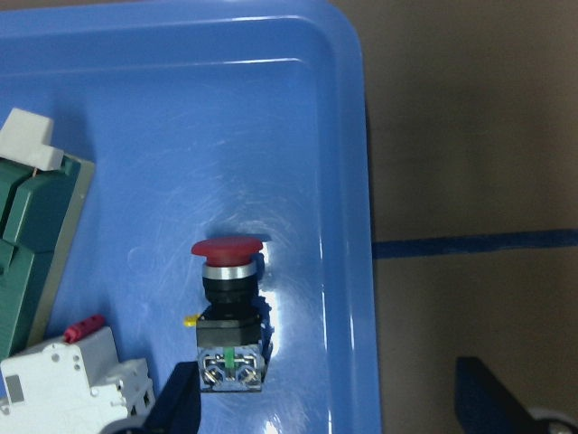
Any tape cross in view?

No

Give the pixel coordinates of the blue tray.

(357,181)

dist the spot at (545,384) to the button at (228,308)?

Roughly 180 mm

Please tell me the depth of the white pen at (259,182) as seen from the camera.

White pen not found

